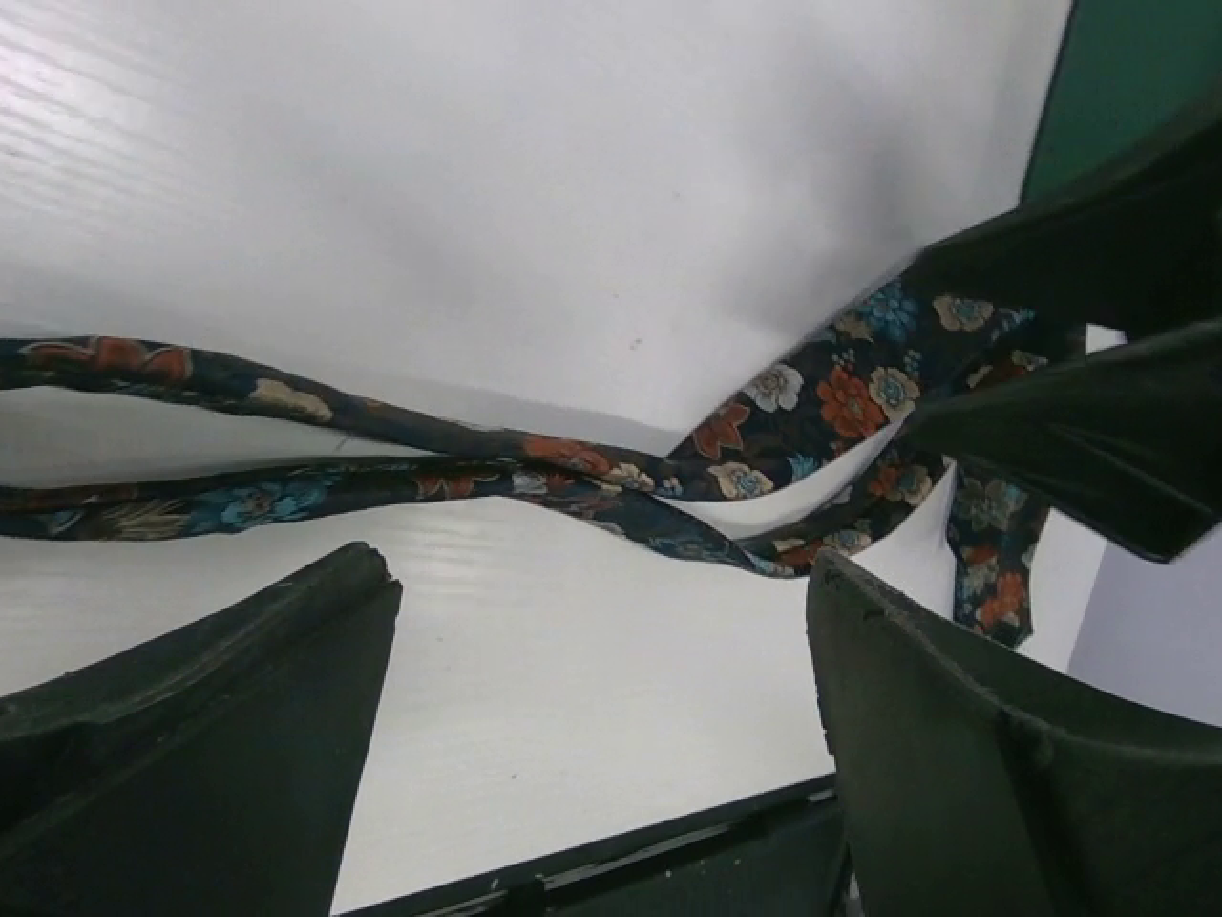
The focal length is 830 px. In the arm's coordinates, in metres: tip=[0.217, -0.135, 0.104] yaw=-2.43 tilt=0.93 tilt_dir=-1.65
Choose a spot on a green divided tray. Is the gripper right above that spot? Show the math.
Green divided tray: pixel (1148, 48)
Where the gripper would land: (376, 462)
Offset right in the picture ≈ 0.411 m
Offset up in the picture ≈ 0.141 m
Picture right, in the arm's axes = (cos(yaw), sin(yaw)) = (cos(-2.43), sin(-2.43)) = (-0.757, -0.653)
Picture up, in the arm's axes = (-sin(yaw), cos(yaw)) = (0.653, -0.757)
Move = offset right × picture right + offset up × picture up = 0.411 × (-0.757, -0.653) + 0.141 × (0.653, -0.757) = (-0.219, -0.375) m
Target = tip + move = (0.217, -0.135) + (-0.219, -0.375) = (-0.002, -0.510) m
Distance to move = √((-0.219)² + (-0.375)²) = 0.434 m
Lined up (within 0.02 m)? 0.434 ≥ 0.02, so no
